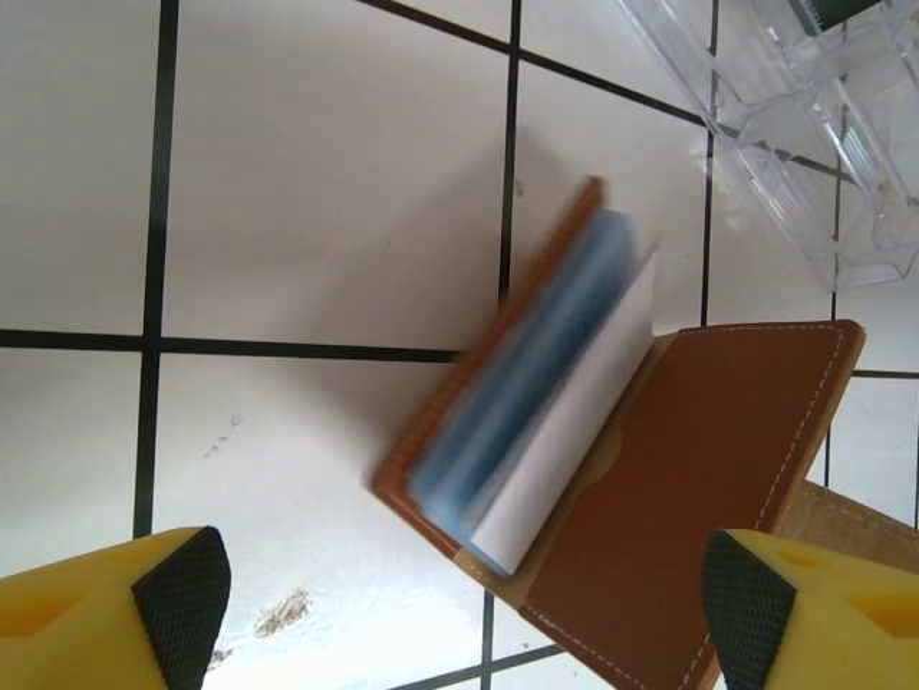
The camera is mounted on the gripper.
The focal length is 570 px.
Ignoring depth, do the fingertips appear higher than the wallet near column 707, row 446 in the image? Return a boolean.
false
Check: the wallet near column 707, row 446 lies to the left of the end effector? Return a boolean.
false
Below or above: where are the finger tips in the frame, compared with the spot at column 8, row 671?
above
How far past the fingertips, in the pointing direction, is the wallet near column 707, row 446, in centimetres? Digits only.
5.3
